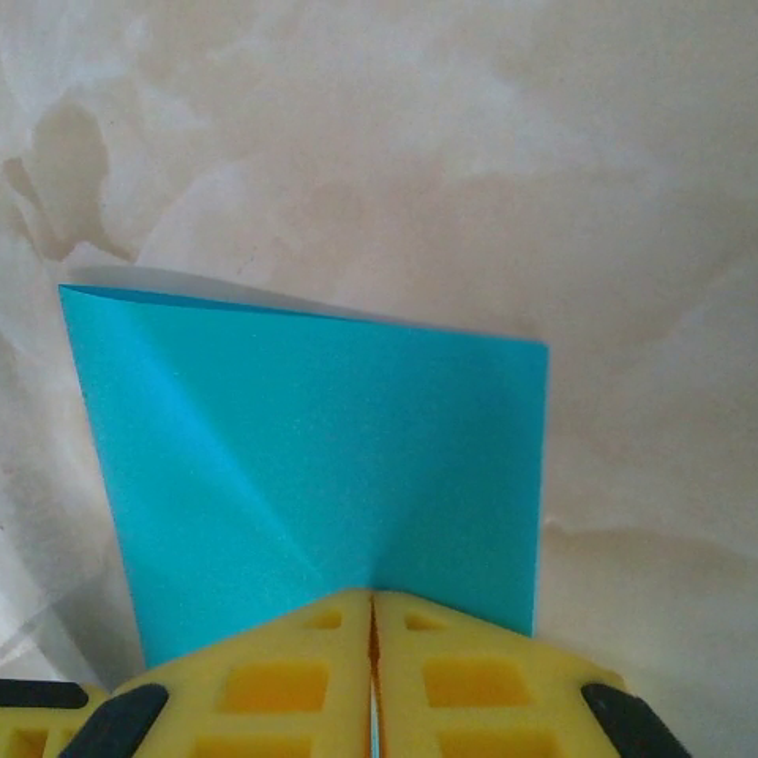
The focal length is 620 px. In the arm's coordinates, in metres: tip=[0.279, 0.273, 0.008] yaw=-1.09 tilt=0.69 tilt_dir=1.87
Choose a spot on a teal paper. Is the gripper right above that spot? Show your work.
Teal paper: pixel (292, 458)
Where the gripper would land: (380, 620)
Gap right in the image ≈ -0.015 m
Gap up in the image ≈ 0.024 m
Image right, in the arm's axes = (cos(yaw), sin(yaw)) = (cos(-1.09), sin(-1.09)) = (0.462, -0.887)
Image up, in the arm's axes = (-sin(yaw), cos(yaw)) = (0.887, 0.462)
Move = gap right × image right + gap up × image up = -0.015 × (0.462, -0.887) + 0.024 × (0.887, 0.462) = (0.014, 0.024) m
Goal = tip + move = (0.279, 0.273) + (0.014, 0.024) = (0.293, 0.297) m
Distance to move = √(0.014² + 0.024²) = 0.028 m
Lined up (within 0.02 m)? 0.028 ≥ 0.02, so no
